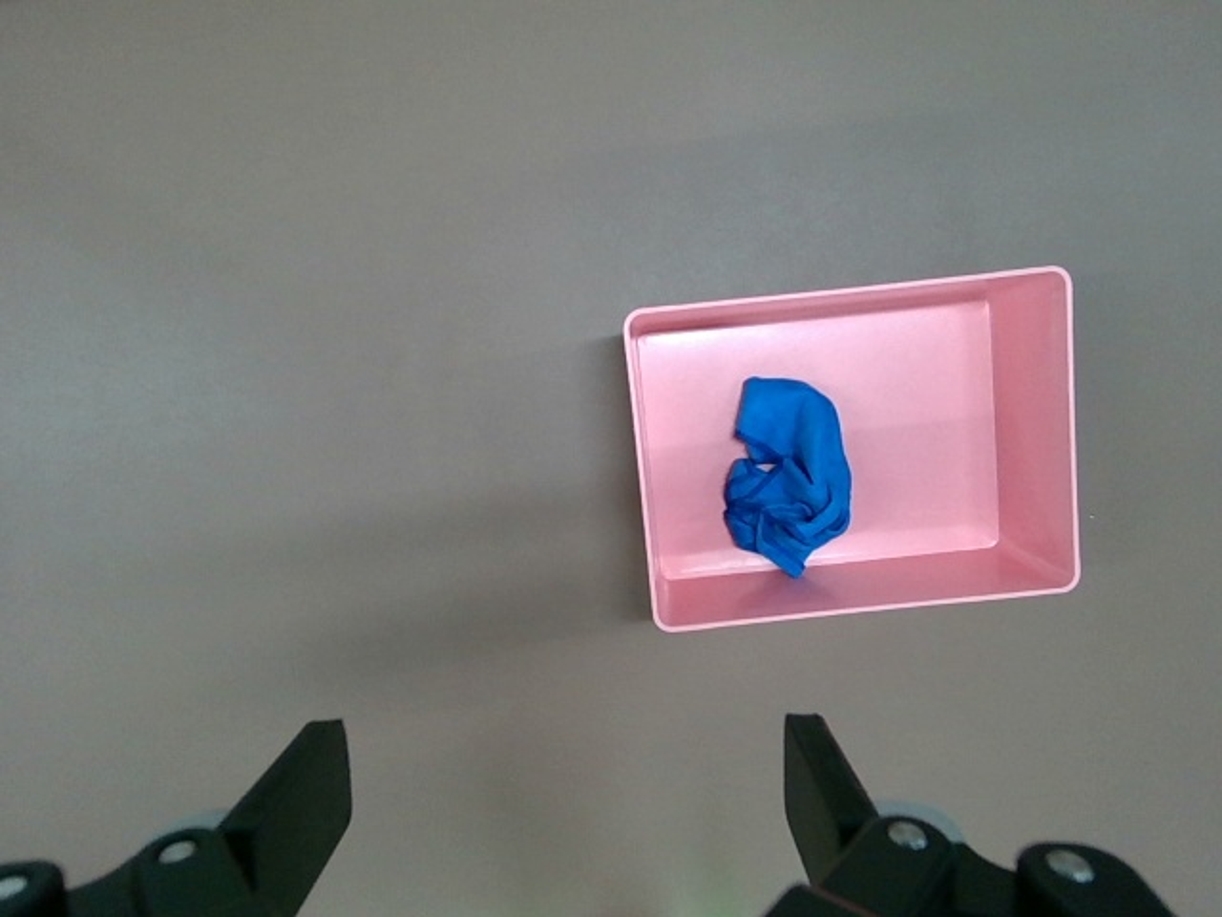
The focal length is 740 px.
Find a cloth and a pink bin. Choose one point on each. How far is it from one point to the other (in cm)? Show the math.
Cloth: at (787, 491), depth ≈ 62.4 cm
Pink bin: at (948, 373), depth ≈ 62.6 cm
Difference across the image ≈ 17.0 cm
Depth difference = 62.6 - 62.4 = 0.2 cm
Distance = sqrt(difference across the image^2 + depth difference^2) = sqrt(17.0^2 + 0.2^2) = 17.0 cm
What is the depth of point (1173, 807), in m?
0.674
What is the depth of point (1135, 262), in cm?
60.9
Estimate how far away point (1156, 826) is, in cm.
67.7
